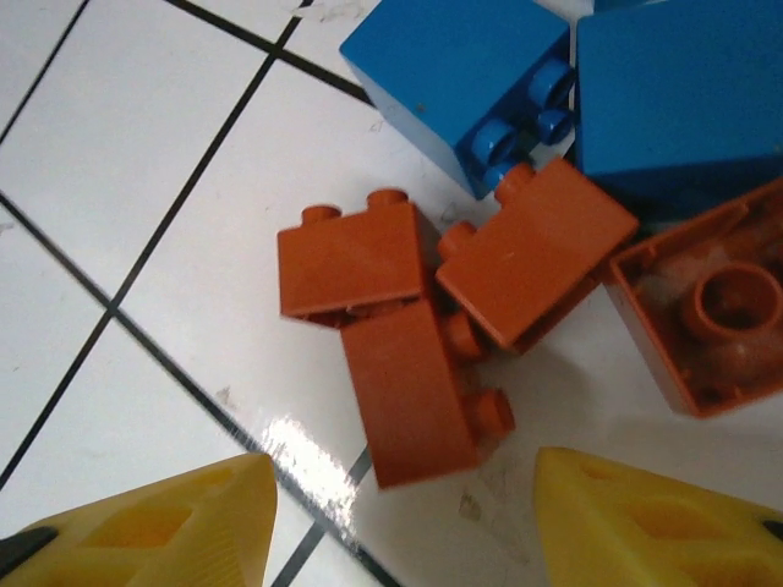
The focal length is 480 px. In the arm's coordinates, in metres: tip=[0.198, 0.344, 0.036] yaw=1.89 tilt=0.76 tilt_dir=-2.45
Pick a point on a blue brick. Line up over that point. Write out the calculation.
Blue brick: pixel (455, 72)
Where the gripper would land: (401, 477)
Error right in the image ≈ 0.017 m
Error up in the image ≈ 0.079 m
Image right, in the arm's axes = (cos(yaw), sin(yaw)) = (cos(1.89), sin(1.89)) = (-0.314, 0.949)
Image up, in the arm's axes = (-sin(yaw), cos(yaw)) = (-0.949, -0.314)
Move = error right × image right + error up × image up = 0.017 × (-0.314, 0.949) + 0.079 × (-0.949, -0.314) = (-0.080, -0.009) m
Target = tip + move = (0.198, 0.344) + (-0.080, -0.009) = (0.118, 0.335) m
Distance to move = √((-0.080)² + (-0.009)²) = 0.081 m
Lined up already (within 0.02 m)? 0.081 ≥ 0.02, so no
